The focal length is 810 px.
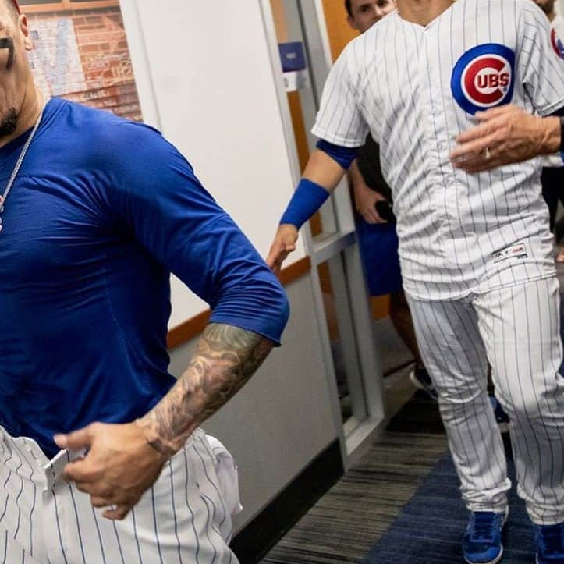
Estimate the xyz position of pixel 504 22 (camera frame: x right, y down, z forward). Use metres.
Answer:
(0.62, -0.72, 2.27)

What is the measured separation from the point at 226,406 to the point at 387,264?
124 cm

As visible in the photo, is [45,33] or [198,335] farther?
[198,335]

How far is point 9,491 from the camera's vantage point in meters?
1.41

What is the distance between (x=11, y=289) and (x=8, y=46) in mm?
431

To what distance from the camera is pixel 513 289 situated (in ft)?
7.30

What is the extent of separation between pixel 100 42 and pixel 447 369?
1405mm

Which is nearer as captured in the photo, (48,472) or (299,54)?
(48,472)

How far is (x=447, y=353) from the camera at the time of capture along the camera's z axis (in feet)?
8.07

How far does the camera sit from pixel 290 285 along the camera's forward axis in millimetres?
3141

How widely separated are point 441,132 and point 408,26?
0.35 m

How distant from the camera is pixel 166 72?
2.54m

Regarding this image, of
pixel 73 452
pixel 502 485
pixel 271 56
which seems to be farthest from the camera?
pixel 271 56

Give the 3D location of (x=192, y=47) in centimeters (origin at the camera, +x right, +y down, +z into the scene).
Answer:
(-30, -78, 267)

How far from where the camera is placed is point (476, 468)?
256cm

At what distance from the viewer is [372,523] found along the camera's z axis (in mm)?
2934

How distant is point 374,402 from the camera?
151 inches

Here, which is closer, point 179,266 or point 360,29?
point 179,266

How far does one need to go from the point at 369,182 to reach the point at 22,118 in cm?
237

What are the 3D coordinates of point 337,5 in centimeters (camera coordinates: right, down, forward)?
(30, -152, 441)

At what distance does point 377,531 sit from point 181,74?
1.70 m

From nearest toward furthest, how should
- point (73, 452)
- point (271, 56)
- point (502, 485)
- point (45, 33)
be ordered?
point (73, 452), point (45, 33), point (502, 485), point (271, 56)

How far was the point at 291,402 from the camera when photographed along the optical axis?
311 cm
